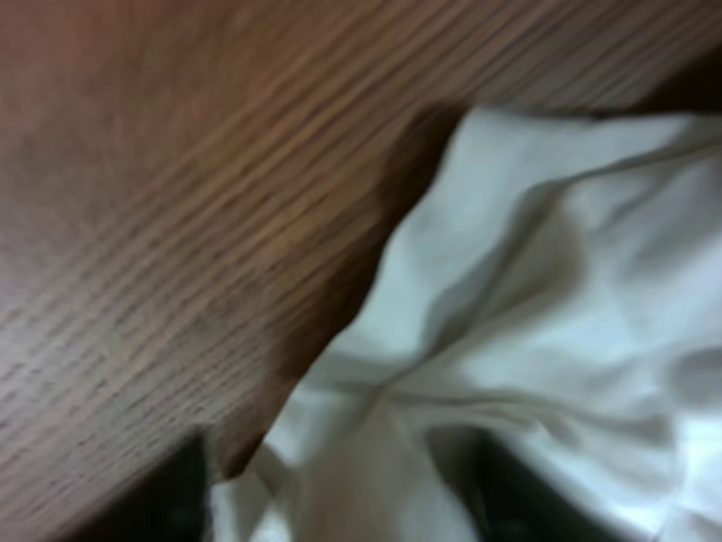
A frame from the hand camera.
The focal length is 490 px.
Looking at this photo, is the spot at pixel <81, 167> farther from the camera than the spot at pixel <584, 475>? Nope
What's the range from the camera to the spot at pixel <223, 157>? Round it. Looks like 10 centimetres.
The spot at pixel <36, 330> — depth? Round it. 11 centimetres or so.
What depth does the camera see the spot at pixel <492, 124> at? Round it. The camera is 11 centimetres from the spot at pixel <492, 124>.
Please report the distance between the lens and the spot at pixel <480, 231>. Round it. 11 centimetres, roughly.
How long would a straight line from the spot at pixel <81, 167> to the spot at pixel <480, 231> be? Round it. I get 9 centimetres.
